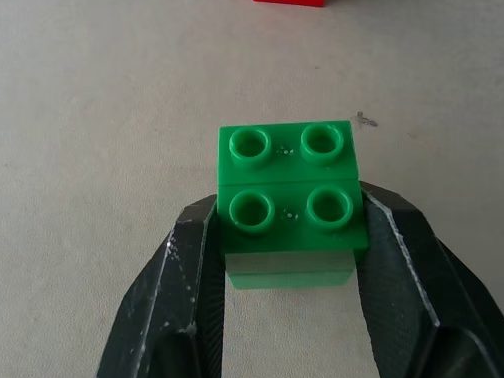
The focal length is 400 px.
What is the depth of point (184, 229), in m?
0.078
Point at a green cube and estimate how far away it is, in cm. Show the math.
Pixel: (289, 195)
Edge pixels: (217, 209), (361, 201)
Size in pixels = sqrt((361 - 217)**2 + (209 - 201)**2) = 144 px
True size ~ 3.2 cm
Depth = focal length * true size / size in pixels = 400 * 3.2 / 144 = 8.9 cm
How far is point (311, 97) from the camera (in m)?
0.145
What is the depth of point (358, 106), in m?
0.143
